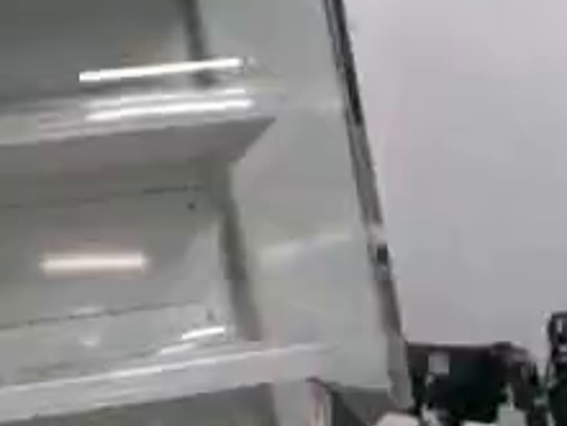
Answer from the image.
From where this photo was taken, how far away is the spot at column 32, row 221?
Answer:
139.5cm from the camera.
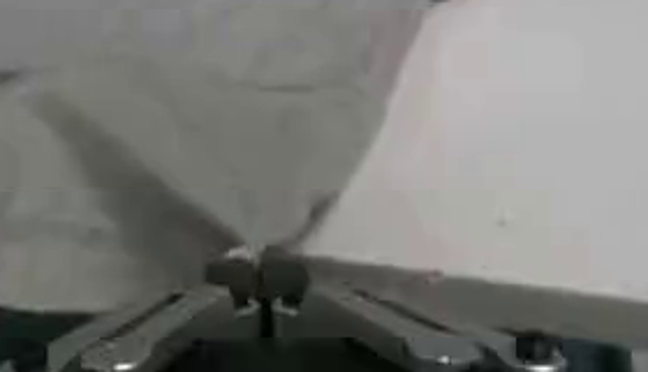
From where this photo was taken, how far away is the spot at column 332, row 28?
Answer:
37.7cm from the camera.
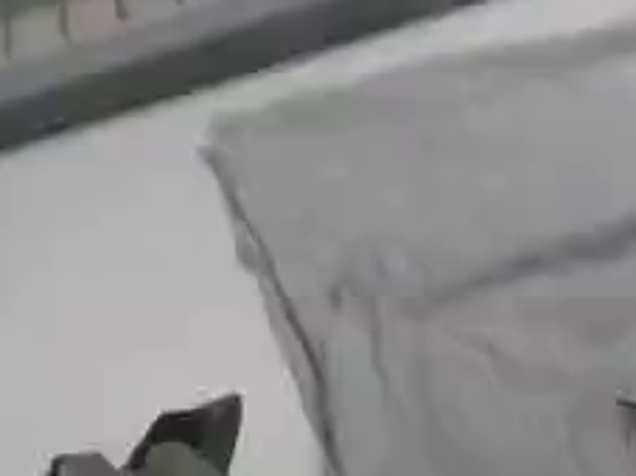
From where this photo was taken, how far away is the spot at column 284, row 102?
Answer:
50.7cm from the camera.
